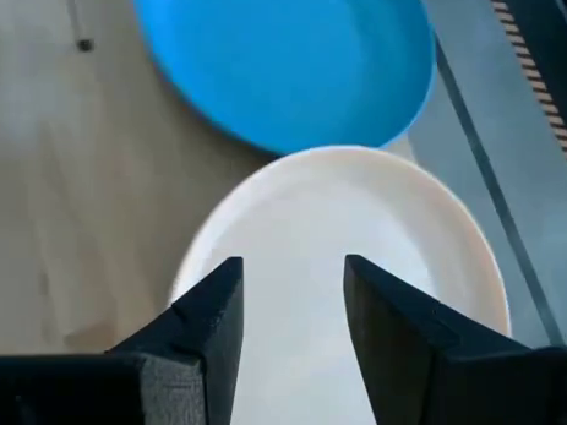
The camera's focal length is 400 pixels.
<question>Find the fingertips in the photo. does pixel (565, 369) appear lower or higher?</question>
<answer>lower</answer>
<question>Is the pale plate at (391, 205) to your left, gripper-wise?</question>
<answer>no</answer>
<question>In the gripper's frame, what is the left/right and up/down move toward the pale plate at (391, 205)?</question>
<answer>68 millimetres to the right and 27 millimetres down</answer>
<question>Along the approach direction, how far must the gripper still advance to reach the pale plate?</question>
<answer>126 millimetres</answer>
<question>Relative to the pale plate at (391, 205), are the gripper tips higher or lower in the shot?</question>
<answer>lower</answer>
